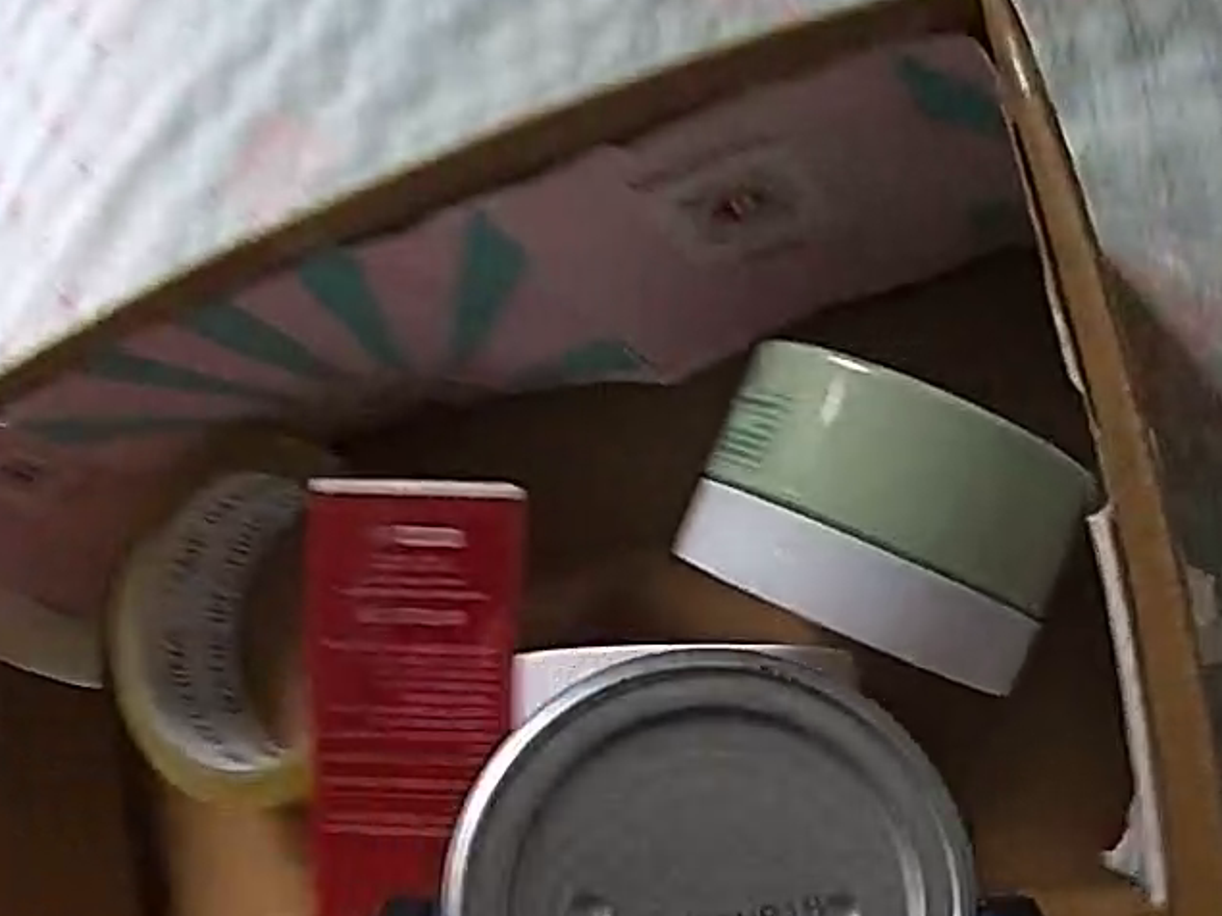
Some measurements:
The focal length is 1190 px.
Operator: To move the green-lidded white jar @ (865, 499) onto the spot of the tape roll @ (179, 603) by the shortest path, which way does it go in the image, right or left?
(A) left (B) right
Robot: (A) left
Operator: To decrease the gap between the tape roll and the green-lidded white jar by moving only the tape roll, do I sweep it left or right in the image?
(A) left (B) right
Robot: (B) right
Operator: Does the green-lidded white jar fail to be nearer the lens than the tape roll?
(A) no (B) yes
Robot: (A) no
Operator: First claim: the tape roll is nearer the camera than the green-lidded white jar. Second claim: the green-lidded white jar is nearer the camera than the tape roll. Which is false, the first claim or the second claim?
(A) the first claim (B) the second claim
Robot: (A) the first claim
